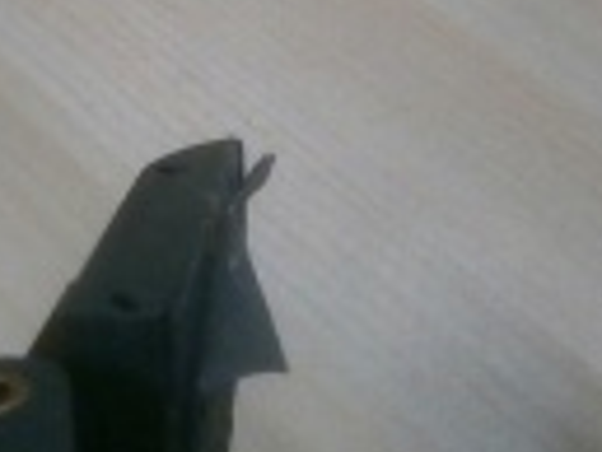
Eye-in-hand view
How far off is the point at [77, 249] from whoever took this picture? Answer: Around 143 mm.
What's the z-distance of the point at [361, 207] from the camera? Answer: Maybe 141 mm.
What distance separates the point at [263, 123] from the point at [21, 198]? Answer: It's about 37 mm.
How far is the point at [21, 198] from me, looking through this camera? Answer: About 148 mm.
Can you measure the point at [77, 249] to the point at [72, 188]? Answer: Roughly 10 mm.
Give the depth of the point at [25, 137] relative to the camera. Answer: I'd say 152 mm.
Estimate depth: the point at [543, 58]. Answer: I'd estimate 148 mm.
